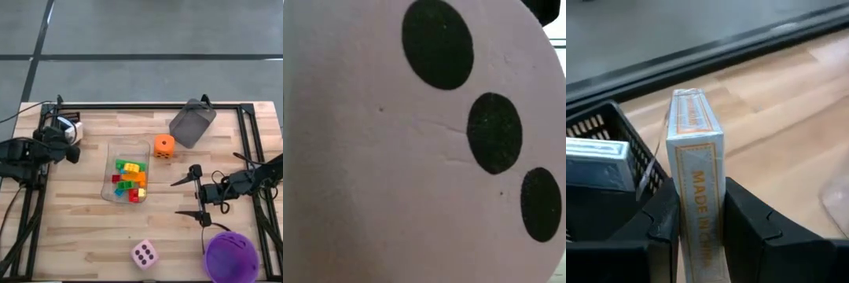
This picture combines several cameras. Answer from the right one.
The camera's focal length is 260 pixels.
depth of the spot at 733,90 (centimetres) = 37.0
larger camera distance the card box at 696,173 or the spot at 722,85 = spot at 722,85
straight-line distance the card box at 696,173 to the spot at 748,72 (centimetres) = 34.2
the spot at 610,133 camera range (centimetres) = 28.2
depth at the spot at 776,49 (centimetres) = 44.3
